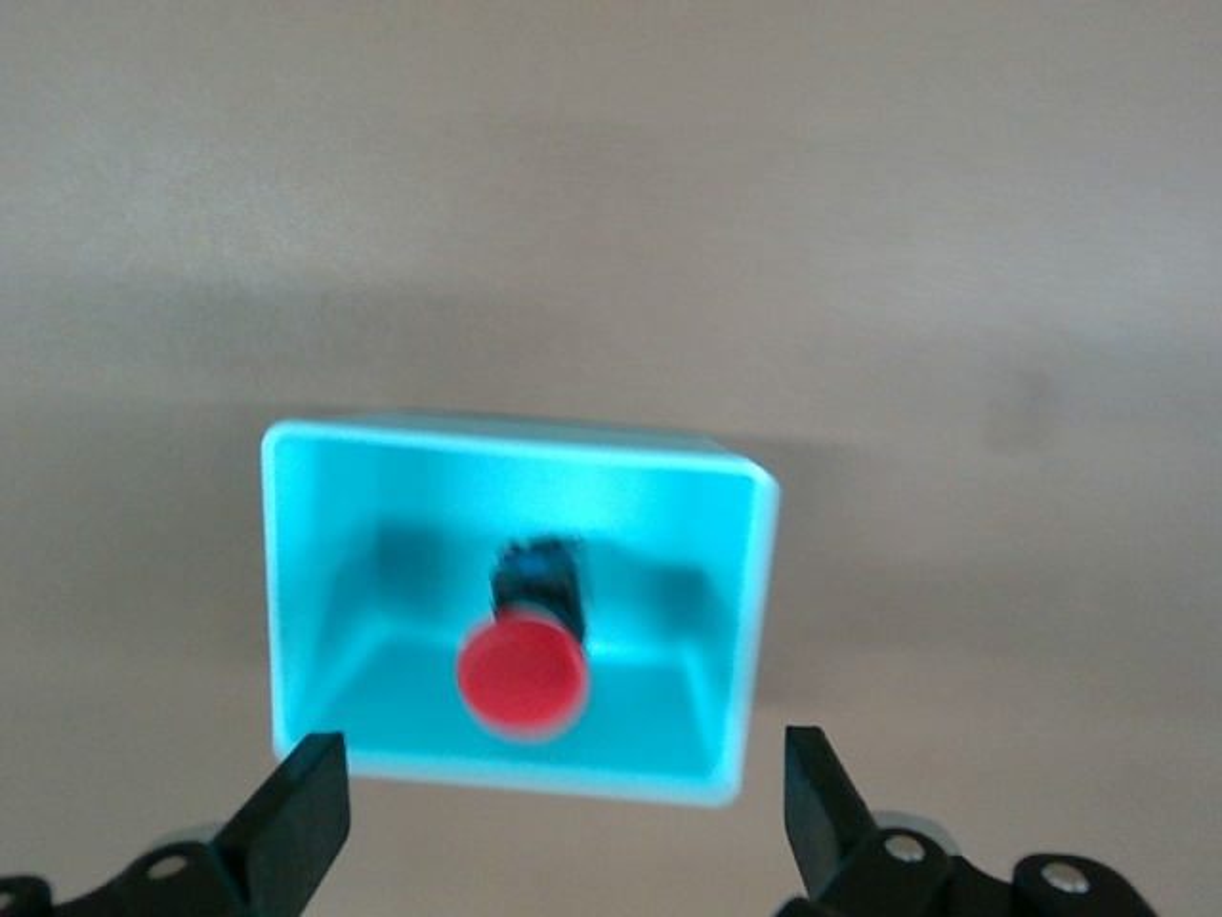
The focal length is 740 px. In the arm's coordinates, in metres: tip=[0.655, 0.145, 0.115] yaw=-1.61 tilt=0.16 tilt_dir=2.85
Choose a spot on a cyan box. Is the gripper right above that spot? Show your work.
Cyan box: at (401, 660)
Going straight down, the gripper lands at: (603, 546)
Error right in the picture ≈ -0.079 m
Error up in the picture ≈ -0.038 m
Picture right, in the arm's axes = (cos(yaw), sin(yaw)) = (cos(-1.61), sin(-1.61)) = (-0.039, -0.999)
Picture up, in the arm's axes = (-sin(yaw), cos(yaw)) = (0.999, -0.039)
Move = error right × picture right + error up × picture up = -0.079 × (-0.039, -0.999) + (-0.038) × (0.999, -0.039) = (-0.035, 0.080) m
Goal = tip + move = (0.655, 0.145) + (-0.035, 0.080) = (0.620, 0.225) m
Length of the move = √((-0.035)² + 0.080²) = 0.087 m
Lined up (within 0.02 m)? 0.087 ≥ 0.02, so no
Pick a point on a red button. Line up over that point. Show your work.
Red button: at (520, 677)
Going straight down, the gripper lands at: (603, 546)
Error right in the picture ≈ -0.021 m
Error up in the picture ≈ -0.011 m
Picture right, in the arm's axes = (cos(yaw), sin(yaw)) = (cos(-1.61), sin(-1.61)) = (-0.039, -0.999)
Picture up, in the arm's axes = (-sin(yaw), cos(yaw)) = (0.999, -0.039)
Move = error right × picture right + error up × picture up = -0.021 × (-0.039, -0.999) + (-0.011) × (0.999, -0.039) = (-0.010, 0.021) m
Goal = tip + move = (0.655, 0.145) + (-0.010, 0.021) = (0.645, 0.166) m
Length of the move = √((-0.010)² + 0.021²) = 0.023 m
Already lined up (within 0.02 m)? 0.023 ≥ 0.02, so no
